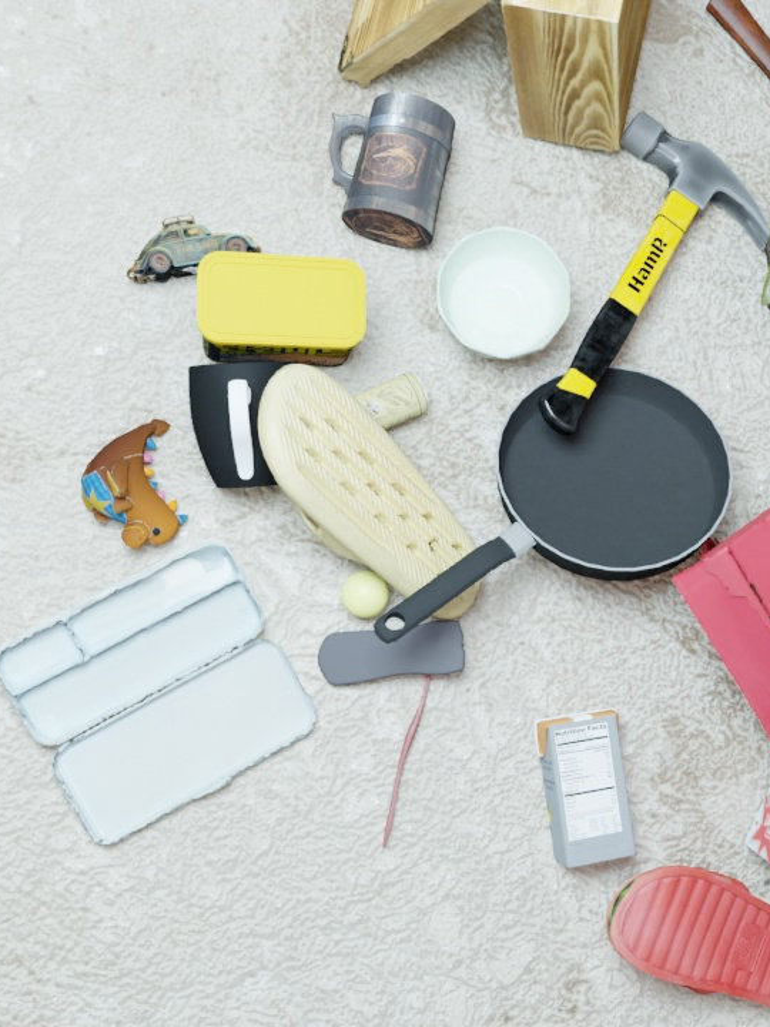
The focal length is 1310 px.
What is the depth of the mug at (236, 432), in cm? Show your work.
Opposite edges: (235, 362), (235, 488)
Actual size across the view ≈ 10.2 cm
Size in the image = 488 - 362 = 126 px
Distance from the camera = focal length × actual size / size in the image = 1310 × 10.2 / 126 = 106.0 cm
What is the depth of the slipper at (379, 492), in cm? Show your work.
Opposite edges: (269, 379), (430, 580)
Actual size across the view ≈ 21.3 cm
Size in the image = √((430 - 269)² + (580 - 379)²) = 258 px
Distance from the camera = focal length × actual size / size in the image = 1310 × 21.3 / 258 = 108.2 cm
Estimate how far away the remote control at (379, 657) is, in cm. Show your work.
Opposite edges: (318, 660), (463, 645)
Actual size across the view ≈ 12.4 cm
Size in the image = √((463 - 318)² + (660 - 645)²) = 146 px
Distance from the camera = focal length × actual size / size in the image = 1310 × 12.4 / 146 = 111.3 cm
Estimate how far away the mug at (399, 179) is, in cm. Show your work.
Opposite edges: (392, 92), (392, 246)
Actual size across the view ≈ 13.3 cm
Size in the image = 246 - 92 = 154 px
Distance from the camera = focal length × actual size / size in the image = 1310 × 13.3 / 154 = 113.1 cm
